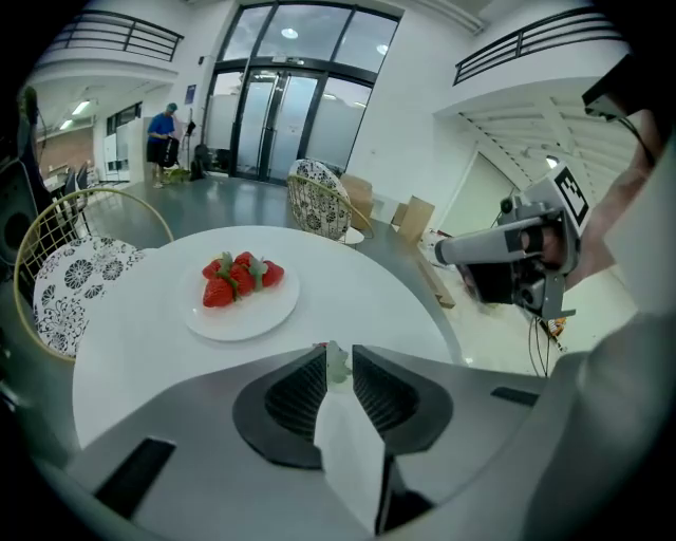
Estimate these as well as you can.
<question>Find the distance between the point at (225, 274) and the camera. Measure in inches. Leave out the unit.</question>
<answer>6.0</answer>
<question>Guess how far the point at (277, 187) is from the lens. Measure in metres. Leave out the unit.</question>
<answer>3.117</answer>
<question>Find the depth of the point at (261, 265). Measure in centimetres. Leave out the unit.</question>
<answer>18.1</answer>
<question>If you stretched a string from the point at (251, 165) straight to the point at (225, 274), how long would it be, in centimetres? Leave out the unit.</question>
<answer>394.0</answer>
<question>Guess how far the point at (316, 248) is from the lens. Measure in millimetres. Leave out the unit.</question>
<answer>315</answer>
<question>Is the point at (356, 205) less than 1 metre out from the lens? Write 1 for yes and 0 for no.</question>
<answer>0</answer>
